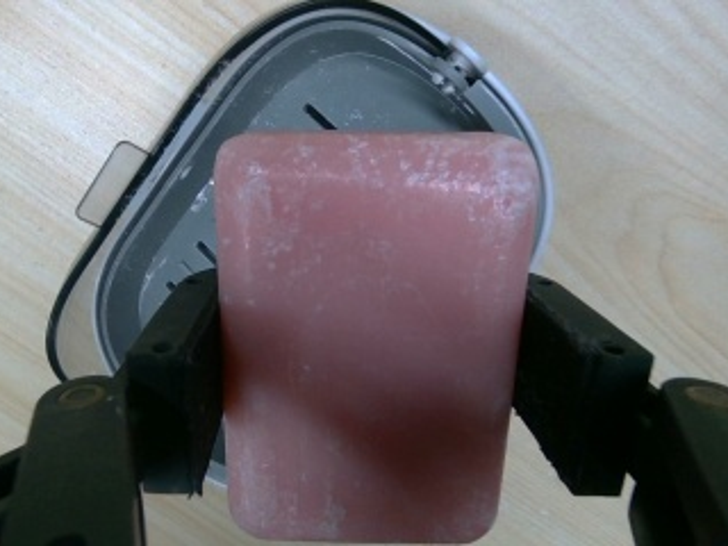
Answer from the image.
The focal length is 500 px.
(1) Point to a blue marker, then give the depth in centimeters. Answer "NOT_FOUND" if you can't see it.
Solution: NOT_FOUND
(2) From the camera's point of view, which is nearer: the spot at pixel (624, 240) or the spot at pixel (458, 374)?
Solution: Of the two, the spot at pixel (624, 240) and the spot at pixel (458, 374), the one nearest the camera is the spot at pixel (458, 374).
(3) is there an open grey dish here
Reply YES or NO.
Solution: YES
